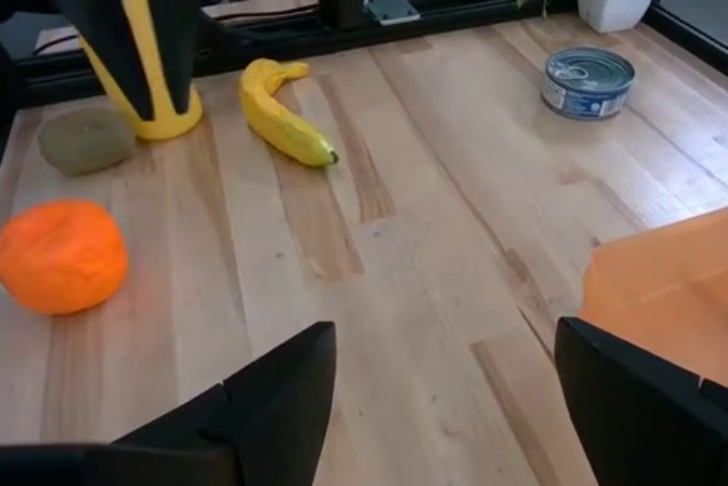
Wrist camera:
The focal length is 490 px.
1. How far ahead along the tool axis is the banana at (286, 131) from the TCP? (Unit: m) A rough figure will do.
Approx. 0.34 m
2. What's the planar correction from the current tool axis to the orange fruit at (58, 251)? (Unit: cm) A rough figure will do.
Left by 22 cm, down by 4 cm
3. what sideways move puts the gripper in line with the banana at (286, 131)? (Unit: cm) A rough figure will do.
Left by 12 cm
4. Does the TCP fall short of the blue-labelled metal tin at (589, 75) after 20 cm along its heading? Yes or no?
Yes
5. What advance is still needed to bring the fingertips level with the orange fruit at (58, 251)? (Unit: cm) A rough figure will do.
Approx. 18 cm
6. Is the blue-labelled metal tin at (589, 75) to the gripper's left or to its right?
Right
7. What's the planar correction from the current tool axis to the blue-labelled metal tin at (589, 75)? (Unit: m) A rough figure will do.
Right by 0.16 m, up by 0.06 m
